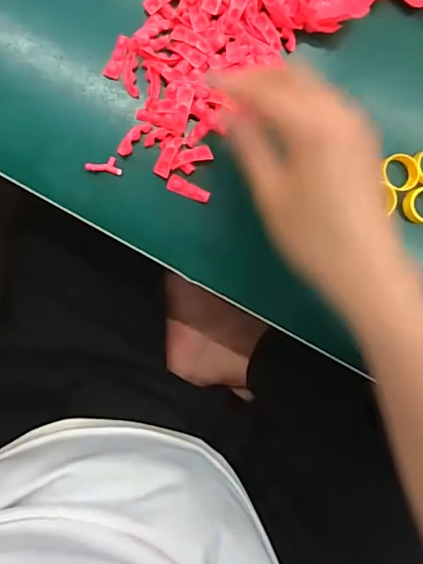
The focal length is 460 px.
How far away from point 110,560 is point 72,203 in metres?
0.22

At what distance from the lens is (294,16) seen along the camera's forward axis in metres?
0.29

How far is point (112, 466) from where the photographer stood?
37.3cm

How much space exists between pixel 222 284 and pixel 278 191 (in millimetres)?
112

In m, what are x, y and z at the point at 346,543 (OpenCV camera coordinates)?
(0.128, 0.242, 0.513)

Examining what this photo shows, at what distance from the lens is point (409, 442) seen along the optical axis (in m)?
0.29

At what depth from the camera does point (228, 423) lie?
1.712ft

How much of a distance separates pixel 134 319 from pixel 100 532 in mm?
187

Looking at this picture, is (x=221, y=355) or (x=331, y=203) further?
(x=221, y=355)

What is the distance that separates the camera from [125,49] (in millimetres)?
292

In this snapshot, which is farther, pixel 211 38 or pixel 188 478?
pixel 188 478

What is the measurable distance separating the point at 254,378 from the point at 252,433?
0.182 ft

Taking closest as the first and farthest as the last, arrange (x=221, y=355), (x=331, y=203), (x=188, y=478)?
1. (x=331, y=203)
2. (x=188, y=478)
3. (x=221, y=355)

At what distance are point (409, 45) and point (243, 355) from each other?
345 mm

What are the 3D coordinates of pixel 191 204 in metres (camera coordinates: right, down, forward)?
(-0.015, -0.057, 0.316)

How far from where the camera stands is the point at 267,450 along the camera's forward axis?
21.04 inches

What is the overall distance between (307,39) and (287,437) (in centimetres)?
40.2

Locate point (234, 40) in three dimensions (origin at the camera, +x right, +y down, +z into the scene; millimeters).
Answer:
(16, -170, 294)

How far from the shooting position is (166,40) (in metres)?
0.29

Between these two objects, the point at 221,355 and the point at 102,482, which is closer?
the point at 102,482

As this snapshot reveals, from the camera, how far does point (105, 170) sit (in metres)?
0.30

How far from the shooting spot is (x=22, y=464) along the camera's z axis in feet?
1.23

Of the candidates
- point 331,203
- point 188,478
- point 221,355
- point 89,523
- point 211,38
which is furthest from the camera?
point 221,355
